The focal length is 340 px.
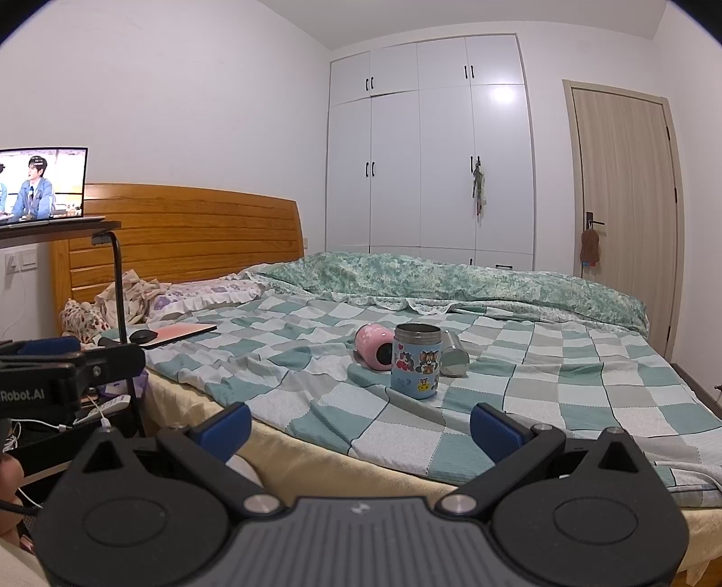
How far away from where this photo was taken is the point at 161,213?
1.404m

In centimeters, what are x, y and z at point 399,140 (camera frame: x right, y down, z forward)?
(27.3, -146.7, 237.2)

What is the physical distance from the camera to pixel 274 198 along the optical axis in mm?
2190

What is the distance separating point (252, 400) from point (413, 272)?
3.593ft

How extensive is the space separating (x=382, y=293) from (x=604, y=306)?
2.971 feet

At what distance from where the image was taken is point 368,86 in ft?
7.757

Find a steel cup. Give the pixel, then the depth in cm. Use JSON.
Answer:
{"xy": [454, 359], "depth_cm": 64.1}

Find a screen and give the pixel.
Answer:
(43, 183)

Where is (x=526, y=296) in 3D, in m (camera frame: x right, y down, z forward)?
(0.587, -0.105, 1.124)

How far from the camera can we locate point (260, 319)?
1.074 meters

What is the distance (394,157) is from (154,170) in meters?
1.781

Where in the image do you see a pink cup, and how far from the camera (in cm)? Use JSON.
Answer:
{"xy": [376, 347], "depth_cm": 65.6}

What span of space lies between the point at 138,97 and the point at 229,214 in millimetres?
942

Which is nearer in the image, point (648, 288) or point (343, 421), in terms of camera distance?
point (343, 421)

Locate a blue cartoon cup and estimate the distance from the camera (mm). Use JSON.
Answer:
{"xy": [415, 360], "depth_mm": 521}

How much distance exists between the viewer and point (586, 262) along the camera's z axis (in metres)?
1.908

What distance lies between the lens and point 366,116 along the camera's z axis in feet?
8.029

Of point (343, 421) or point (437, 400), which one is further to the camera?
point (437, 400)

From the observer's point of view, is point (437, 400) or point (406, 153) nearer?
point (437, 400)

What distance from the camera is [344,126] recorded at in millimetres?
2561

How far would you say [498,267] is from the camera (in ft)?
7.346
